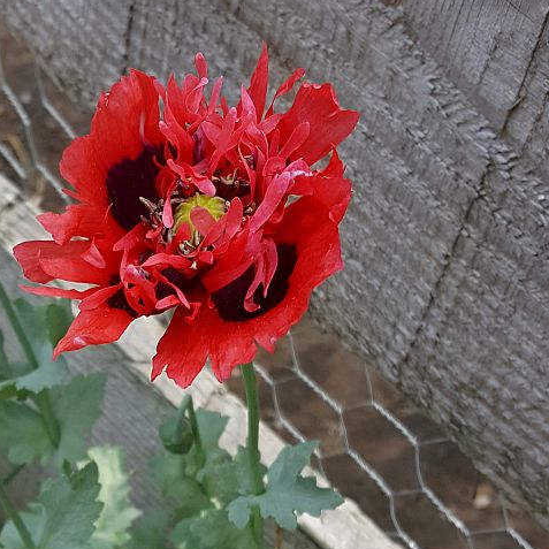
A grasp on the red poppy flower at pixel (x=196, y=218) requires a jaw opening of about 9 cm.
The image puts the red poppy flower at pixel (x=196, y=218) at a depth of 55 cm.
